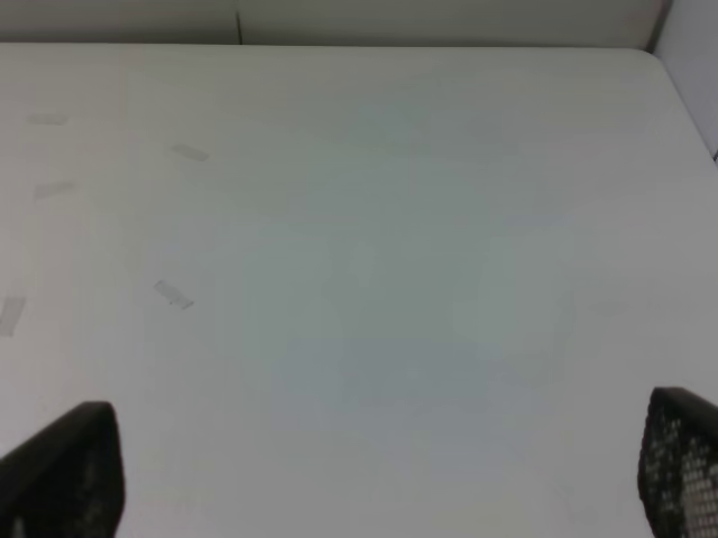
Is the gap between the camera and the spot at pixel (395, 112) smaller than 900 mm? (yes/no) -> Yes
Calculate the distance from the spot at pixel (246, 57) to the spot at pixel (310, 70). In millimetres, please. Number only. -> 58
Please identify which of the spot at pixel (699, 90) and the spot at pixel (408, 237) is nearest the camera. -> spot at pixel (408, 237)
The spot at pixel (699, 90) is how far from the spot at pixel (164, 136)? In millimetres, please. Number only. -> 435
